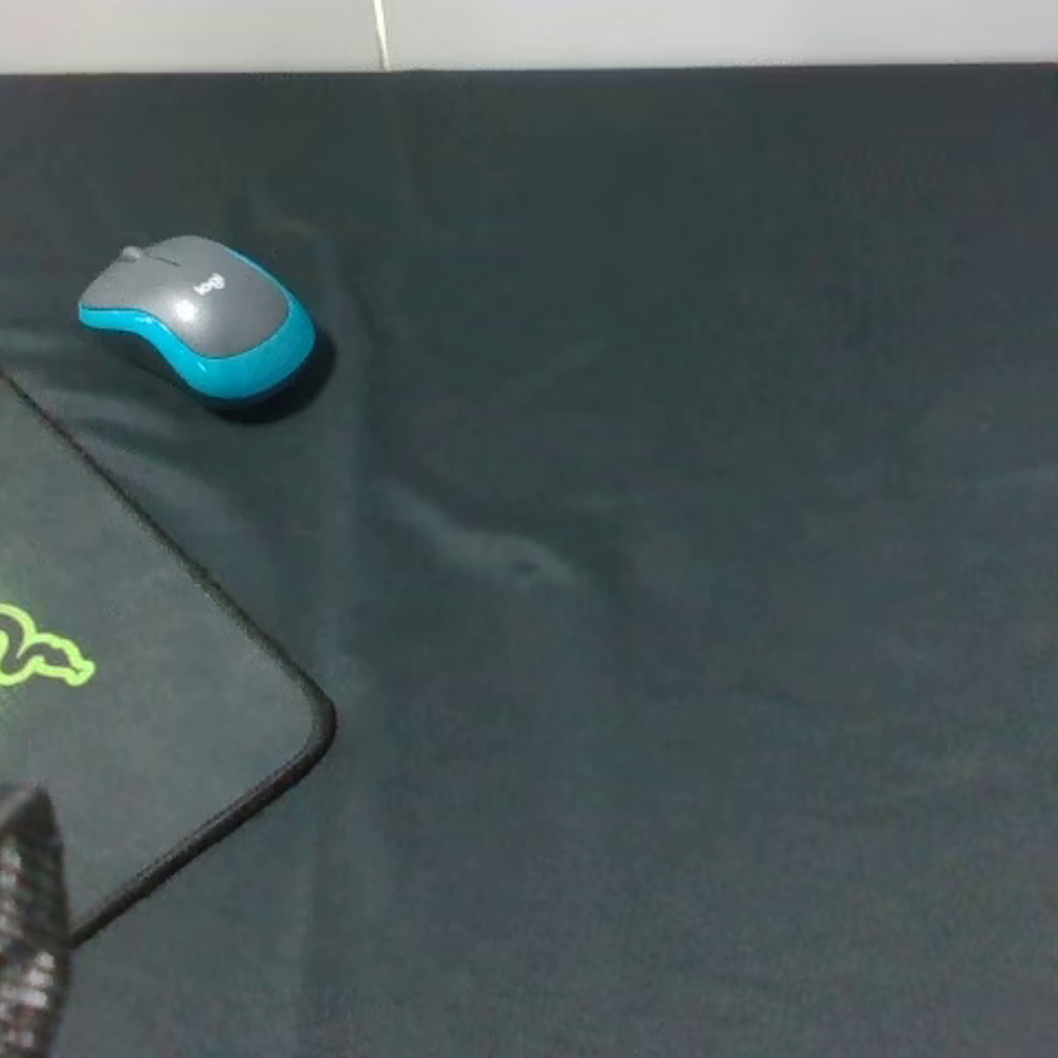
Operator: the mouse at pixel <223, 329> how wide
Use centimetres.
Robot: About 5 cm.
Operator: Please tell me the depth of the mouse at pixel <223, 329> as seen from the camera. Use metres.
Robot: About 0.46 m.
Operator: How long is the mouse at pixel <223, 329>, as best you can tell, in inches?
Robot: About 3 in.
